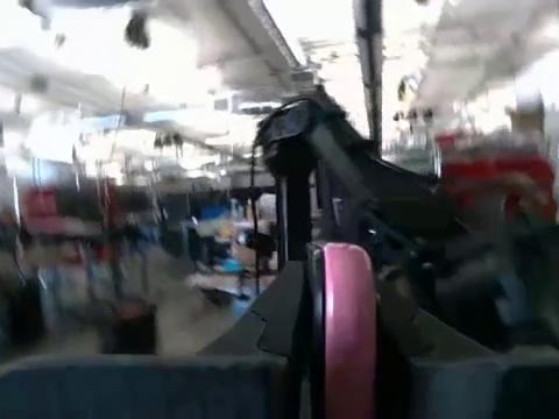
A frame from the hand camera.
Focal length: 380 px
camera to the spot at pixel 18,318 distance pls
Answer in meters.
3.35

Measure how far the spot at pixel 219,222 and the spot at pixel 355,306 are from each other. Answer in meters.
4.85

How much larger is the depth of the spot at pixel 239,165 than that of the spot at pixel 349,276 in meters?
4.82

The spot at pixel 219,222 vs the spot at pixel 355,306, which is nearer the lens?
spot at pixel 355,306

How much distance separates the camera from the spot at pixel 149,126 in meters?
4.73

How far off is the spot at pixel 528,290 from whoever took this picture in meters?
0.21

